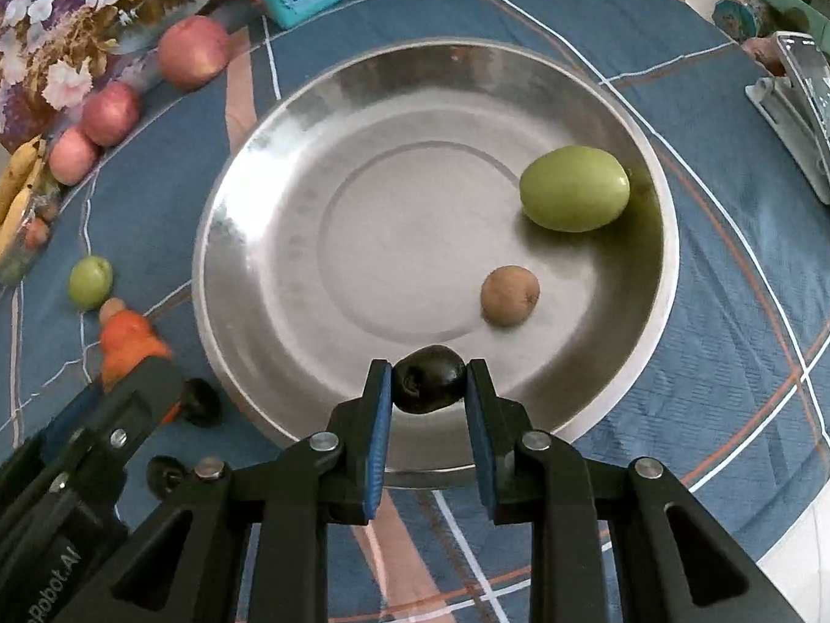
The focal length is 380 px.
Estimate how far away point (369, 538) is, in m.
0.136
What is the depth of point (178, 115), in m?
0.271
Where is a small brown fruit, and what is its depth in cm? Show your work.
Position in the image: (510, 295)
Edges: (509, 265), (509, 328)
Span in the image = 328 - 265 = 63 px
True span ≈ 2.6 cm
Distance = focal length * true span / span in the image = 380 * 2.6 / 63 = 15.7 cm
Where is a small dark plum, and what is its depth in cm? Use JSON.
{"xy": [429, 378], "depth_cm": 10.9}
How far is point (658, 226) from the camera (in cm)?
13.3
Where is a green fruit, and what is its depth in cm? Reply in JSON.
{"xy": [574, 188], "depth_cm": 14.4}
